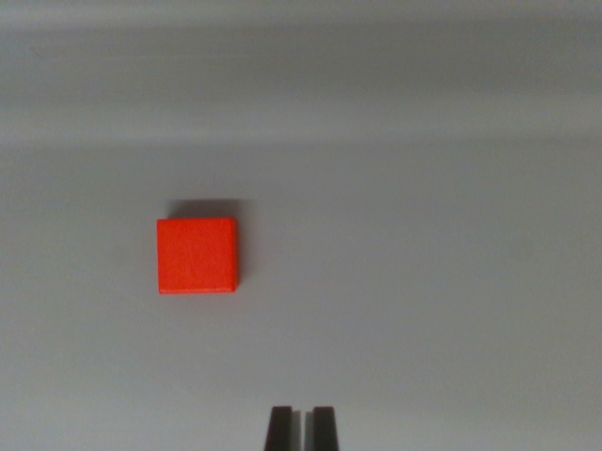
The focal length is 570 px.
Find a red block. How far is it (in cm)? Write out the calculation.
Location: (198, 248)
Edge pixels: (158, 256), (236, 254)
Size in the image = √((236 − 158)² + (256 − 254)²) = 78 px
Physical size ≈ 4.6 cm
Distance from the camera = focal length × physical size / size in the image = 570 × 4.6 / 78 = 33.6 cm
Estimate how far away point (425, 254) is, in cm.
35.9
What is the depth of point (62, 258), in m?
0.365
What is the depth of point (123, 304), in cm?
36.4
